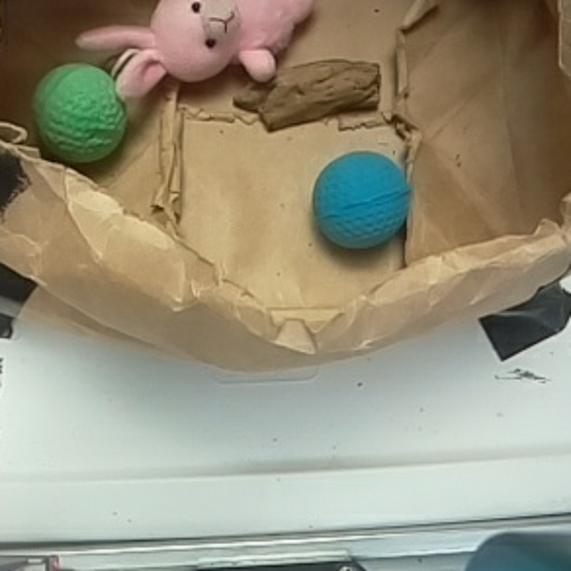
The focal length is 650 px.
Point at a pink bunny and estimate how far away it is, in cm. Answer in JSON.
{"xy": [237, 14], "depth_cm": 26.2}
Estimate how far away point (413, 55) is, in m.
0.286
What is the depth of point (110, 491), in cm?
28.5
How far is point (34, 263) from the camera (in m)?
0.175
